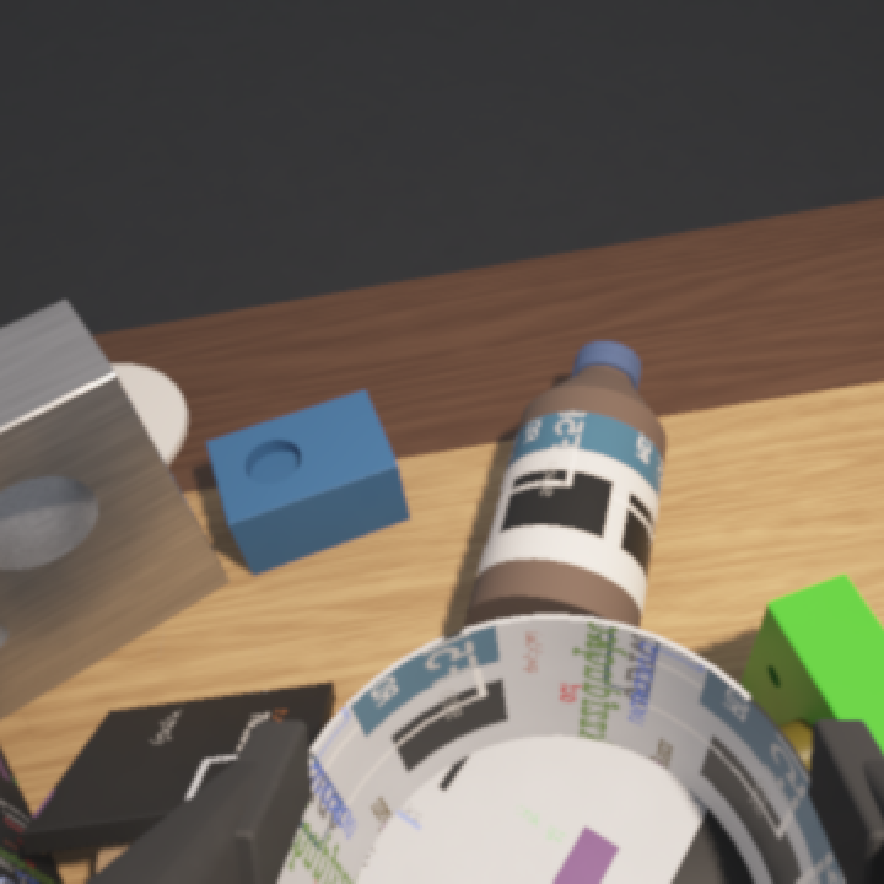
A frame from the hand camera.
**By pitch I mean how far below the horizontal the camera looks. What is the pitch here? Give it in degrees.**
50 deg

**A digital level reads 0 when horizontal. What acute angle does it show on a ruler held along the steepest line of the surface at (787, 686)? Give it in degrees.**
90 deg

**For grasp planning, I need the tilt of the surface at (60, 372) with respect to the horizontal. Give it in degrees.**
0 deg

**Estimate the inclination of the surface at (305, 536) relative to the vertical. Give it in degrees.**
0 deg

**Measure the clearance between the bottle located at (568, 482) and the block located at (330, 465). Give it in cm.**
4.3 cm

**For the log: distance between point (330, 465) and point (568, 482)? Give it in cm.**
10.3 cm

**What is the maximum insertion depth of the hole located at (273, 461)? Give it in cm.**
0.8 cm

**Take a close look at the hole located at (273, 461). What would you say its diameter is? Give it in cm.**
2.3 cm

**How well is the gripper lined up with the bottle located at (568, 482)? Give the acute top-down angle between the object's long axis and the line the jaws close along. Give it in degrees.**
79 deg

